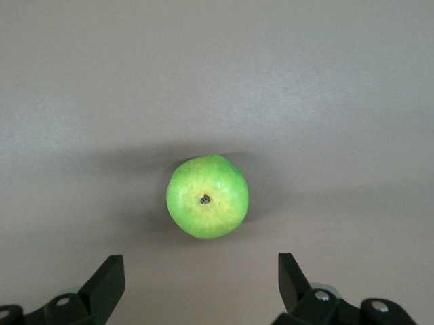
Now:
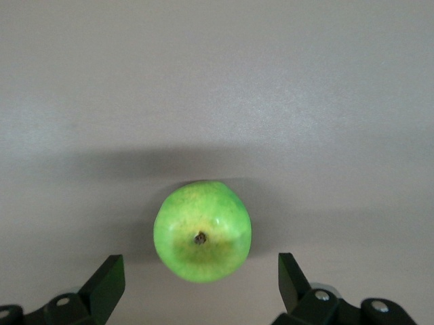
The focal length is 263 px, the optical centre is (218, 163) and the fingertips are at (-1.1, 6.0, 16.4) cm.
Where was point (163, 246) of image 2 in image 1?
[175, 208]
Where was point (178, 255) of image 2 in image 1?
[188, 214]
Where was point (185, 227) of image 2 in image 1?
[192, 191]
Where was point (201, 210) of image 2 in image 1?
[204, 176]
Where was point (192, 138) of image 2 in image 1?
[194, 119]
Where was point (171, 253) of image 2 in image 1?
[182, 213]
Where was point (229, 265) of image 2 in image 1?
[230, 220]
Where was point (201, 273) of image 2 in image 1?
[207, 228]
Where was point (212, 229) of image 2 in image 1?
[214, 191]
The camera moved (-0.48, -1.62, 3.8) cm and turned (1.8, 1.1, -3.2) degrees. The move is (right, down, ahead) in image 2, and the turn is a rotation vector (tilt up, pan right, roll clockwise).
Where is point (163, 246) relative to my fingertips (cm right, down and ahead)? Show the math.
In image 1: (175, 208)
Lens distortion: small
Corrected for the turn = (175, 208) rotated by (-1.8, -1.1, 3.2) degrees = (167, 214)
Parallax in y = 214 - 246 = -32 px
Pixels from centre = 214 - 163 = 51 px
Depth = (focal length * move down - pixels from centre * move ahead) / parallax = (263 * (-1.62) - 51 * 3.8) / (-32) = (-426.06 - 193.8) / (-32) = -619.86 / (-32) = 19.4 cm
Right of the camera = (x - centre x) * depth / focal length = (163 - 218) * 19.4 / 263 = -4.1 cm
Down from the camera = (y - centre y) * depth / focal length = (246 - 163) * 19.4 / 263 = 6.1 cm
Offset = (right, down, depth) - fingertips = (-4.1, 6.1, 19.4) - (-1.1, 6.0, 16.4) = (-3.0, 0.1, 3.0) cm
Would the fingertips close on that exact spot? no
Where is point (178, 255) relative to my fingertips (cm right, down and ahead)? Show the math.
In image 1: (188, 214)
Lens distortion: small
Corrected for the turn = (188, 214) rotated by (-1.8, -1.1, 3.2) degrees = (180, 221)
Parallax in y = 221 - 255 = -34 px
Pixels from centre = 221 - 163 = 58 px
Depth = (focal length * move down - pixels from centre * move ahead) / parallax = (263 * (-1.62) - 58 * 3.8) / (-34) = (-426.06 - 220.4) / (-34) = -646.46 / (-34) = 19.0 cm
Right of the camera = (x - centre x) * depth / focal length = (178 - 218) * 19.0 / 263 = -2.9 cm
Down from the camera = (y - centre y) * depth / focal length = (255 - 163) * 19.0 / 263 = 6.6 cm
Offset = (right, down, depth) - fingertips = (-2.9, 6.6, 19.0) - (-1.1, 6.0, 16.4) = (-1.8, 0.6, 2.6) cm
Would the fingertips close on that exact spot? no
